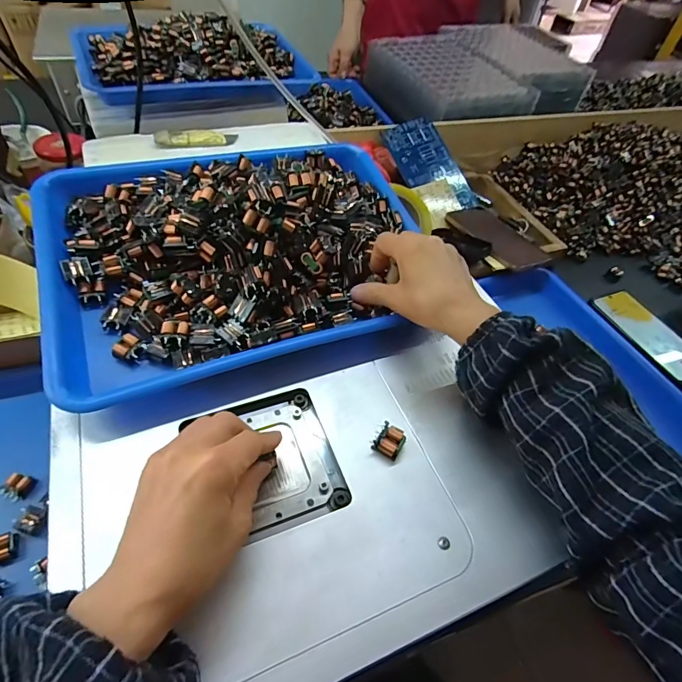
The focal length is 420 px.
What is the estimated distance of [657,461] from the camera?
237mm

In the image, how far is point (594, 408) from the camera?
253 mm

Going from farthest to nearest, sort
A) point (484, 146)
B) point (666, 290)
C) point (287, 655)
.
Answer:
point (484, 146), point (666, 290), point (287, 655)

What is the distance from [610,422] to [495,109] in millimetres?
810

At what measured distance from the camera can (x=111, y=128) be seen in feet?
1.895

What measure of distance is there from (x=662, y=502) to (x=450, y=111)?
79.9cm

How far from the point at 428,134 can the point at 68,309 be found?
0.643 meters

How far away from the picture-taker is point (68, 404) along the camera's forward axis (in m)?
0.269

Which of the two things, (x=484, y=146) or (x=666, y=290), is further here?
(x=484, y=146)

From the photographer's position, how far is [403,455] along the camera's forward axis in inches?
11.77

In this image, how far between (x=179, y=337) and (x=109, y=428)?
0.079 m

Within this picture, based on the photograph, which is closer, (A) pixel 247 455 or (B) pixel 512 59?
(A) pixel 247 455

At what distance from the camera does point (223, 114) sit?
0.629m

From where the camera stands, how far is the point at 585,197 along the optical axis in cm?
74.1

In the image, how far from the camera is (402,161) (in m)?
0.707

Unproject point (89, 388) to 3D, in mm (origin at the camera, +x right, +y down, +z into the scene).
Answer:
(-185, 35, 306)

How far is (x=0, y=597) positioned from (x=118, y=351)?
0.218 metres

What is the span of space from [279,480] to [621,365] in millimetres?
503

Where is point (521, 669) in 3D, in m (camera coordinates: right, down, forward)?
(0.406, 0.738, 0.935)

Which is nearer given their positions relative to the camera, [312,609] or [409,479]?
[312,609]

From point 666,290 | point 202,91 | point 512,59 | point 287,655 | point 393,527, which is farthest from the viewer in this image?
point 512,59

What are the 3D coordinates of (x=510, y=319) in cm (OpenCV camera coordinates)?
(11.4, -1.4, 28.0)

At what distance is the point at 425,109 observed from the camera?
2.807 ft
